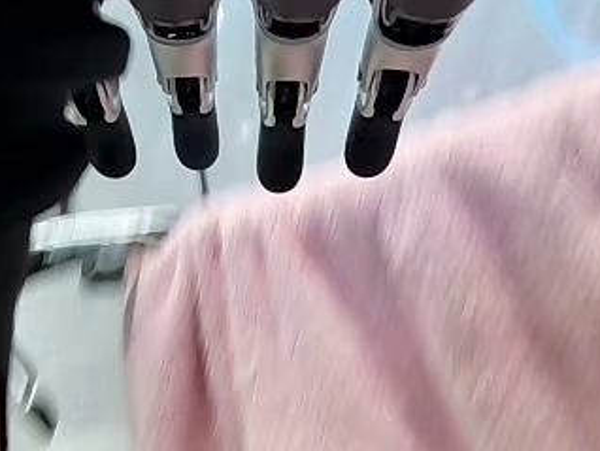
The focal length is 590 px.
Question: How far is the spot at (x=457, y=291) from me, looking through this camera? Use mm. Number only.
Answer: 253

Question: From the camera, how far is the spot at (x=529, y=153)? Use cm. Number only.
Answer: 24.2

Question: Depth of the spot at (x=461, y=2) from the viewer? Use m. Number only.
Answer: 0.110

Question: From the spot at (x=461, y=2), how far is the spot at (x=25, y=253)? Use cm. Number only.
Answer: 8.3

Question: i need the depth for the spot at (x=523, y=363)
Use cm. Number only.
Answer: 23.7

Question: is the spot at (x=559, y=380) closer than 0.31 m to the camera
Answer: yes

